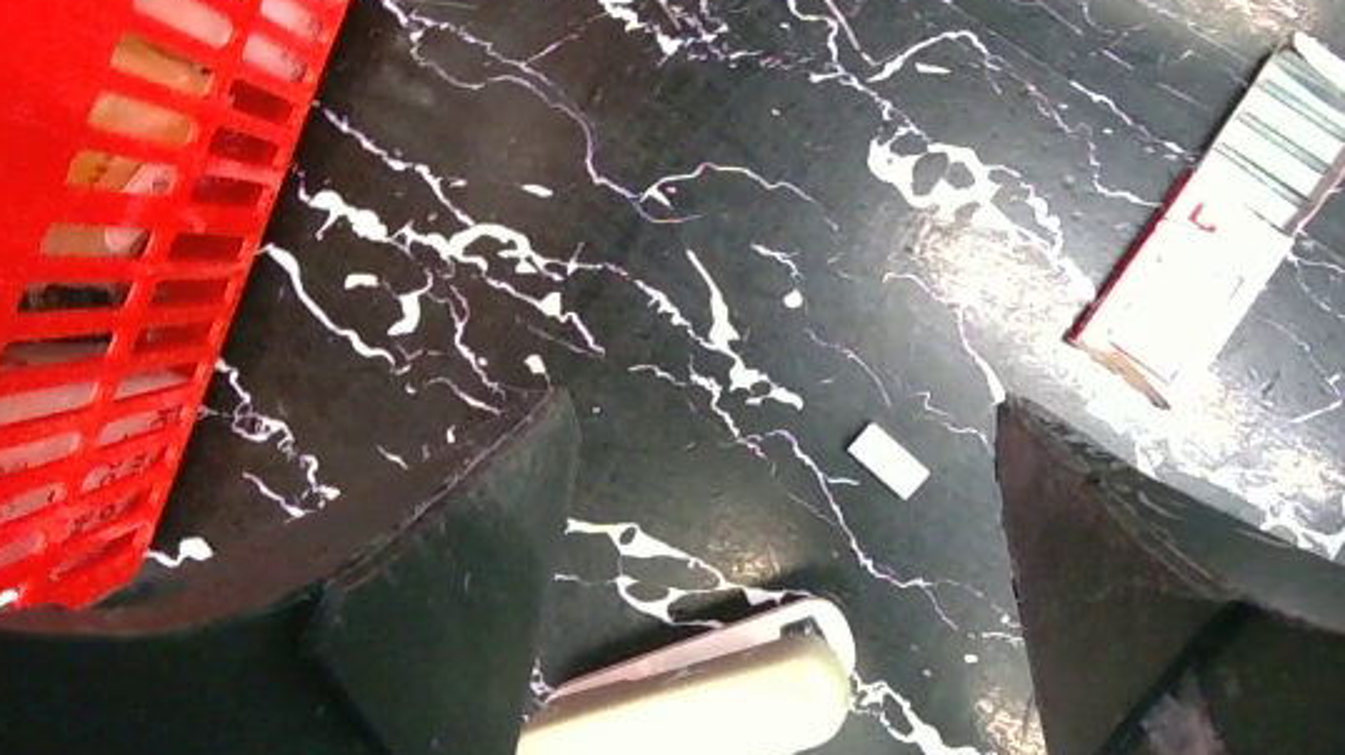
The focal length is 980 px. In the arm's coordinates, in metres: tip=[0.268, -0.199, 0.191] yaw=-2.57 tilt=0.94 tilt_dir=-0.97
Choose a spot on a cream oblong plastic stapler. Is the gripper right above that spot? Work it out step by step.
Cream oblong plastic stapler: at (751, 693)
Going straight down, the gripper lands at: (806, 391)
Error right in the picture ≈ -0.014 m
Error up in the picture ≈ -0.084 m
Picture right, in the arm's axes = (cos(yaw), sin(yaw)) = (cos(-2.57), sin(-2.57)) = (-0.841, -0.541)
Picture up, in the arm's axes = (-sin(yaw), cos(yaw)) = (0.541, -0.841)
Move = error right × picture right + error up × picture up = -0.014 × (-0.841, -0.541) + (-0.084) × (0.541, -0.841) = (-0.034, 0.078) m
Goal = tip + move = (0.268, -0.199) + (-0.034, 0.078) = (0.234, -0.121) m
Distance to move = √((-0.034)² + 0.078²) = 0.085 m
Lined up (within 0.02 m)? 0.085 ≥ 0.02, so no
